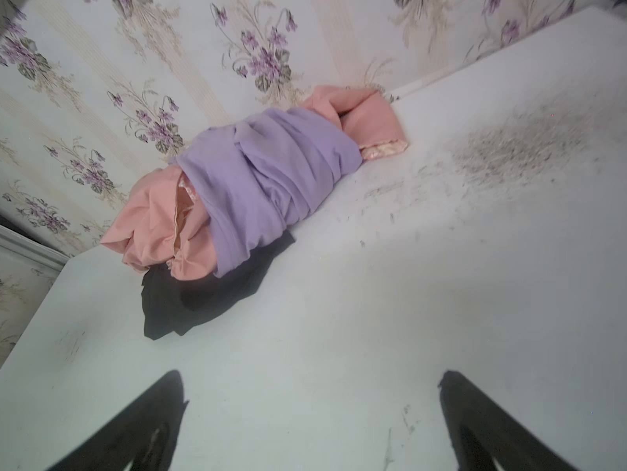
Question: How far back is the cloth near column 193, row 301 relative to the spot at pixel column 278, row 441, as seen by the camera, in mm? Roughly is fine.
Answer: The difference in camera distance, the cloth near column 193, row 301 minus the spot at pixel column 278, row 441, is 74 mm.

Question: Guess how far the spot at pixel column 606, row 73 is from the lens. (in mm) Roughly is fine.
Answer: The spot at pixel column 606, row 73 sits 249 mm from the camera.

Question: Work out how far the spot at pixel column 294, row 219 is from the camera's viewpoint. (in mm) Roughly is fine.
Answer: The distance between the lens and the spot at pixel column 294, row 219 is 317 mm.

